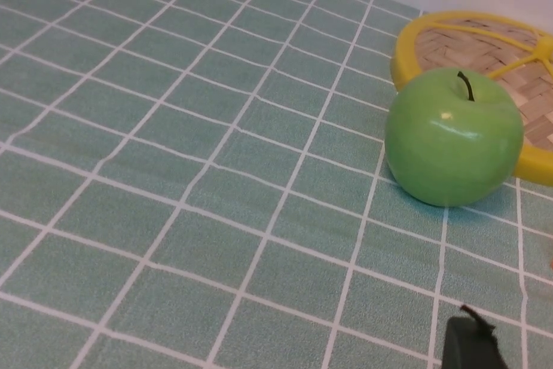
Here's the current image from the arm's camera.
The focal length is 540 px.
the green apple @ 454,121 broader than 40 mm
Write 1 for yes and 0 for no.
1
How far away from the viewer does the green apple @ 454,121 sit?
11.6 in
